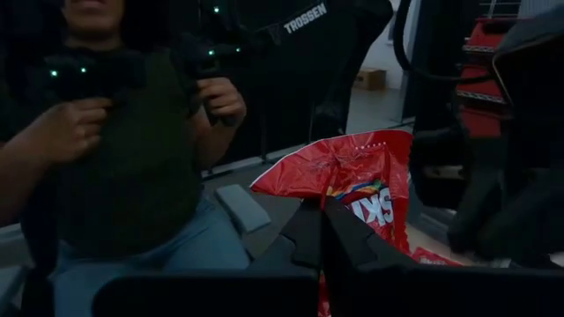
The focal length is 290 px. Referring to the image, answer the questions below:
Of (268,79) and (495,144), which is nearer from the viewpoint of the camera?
(495,144)

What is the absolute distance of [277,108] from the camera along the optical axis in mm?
2718

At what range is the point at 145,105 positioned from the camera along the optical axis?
23.60 inches

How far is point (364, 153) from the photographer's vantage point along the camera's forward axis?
11.9 centimetres

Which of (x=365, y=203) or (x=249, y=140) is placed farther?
(x=249, y=140)

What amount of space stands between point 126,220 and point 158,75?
1.083 ft

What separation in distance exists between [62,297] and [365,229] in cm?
82.4

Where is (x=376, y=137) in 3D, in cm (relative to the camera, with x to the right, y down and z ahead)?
(3.9, -1.0, 12.2)

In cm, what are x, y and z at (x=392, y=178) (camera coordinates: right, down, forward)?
(4.6, 0.8, 12.0)

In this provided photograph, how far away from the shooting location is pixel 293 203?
7.047ft

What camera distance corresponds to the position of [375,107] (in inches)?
159.39

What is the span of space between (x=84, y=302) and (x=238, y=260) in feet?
1.138

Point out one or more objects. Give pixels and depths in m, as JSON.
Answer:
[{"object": "person", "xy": [115, 151], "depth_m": 0.571}]

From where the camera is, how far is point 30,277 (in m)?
0.744

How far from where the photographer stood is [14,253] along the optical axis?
160.7cm

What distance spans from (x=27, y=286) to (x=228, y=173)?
74.04 inches

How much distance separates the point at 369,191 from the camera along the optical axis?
115 mm

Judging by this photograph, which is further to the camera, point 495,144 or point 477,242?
point 495,144
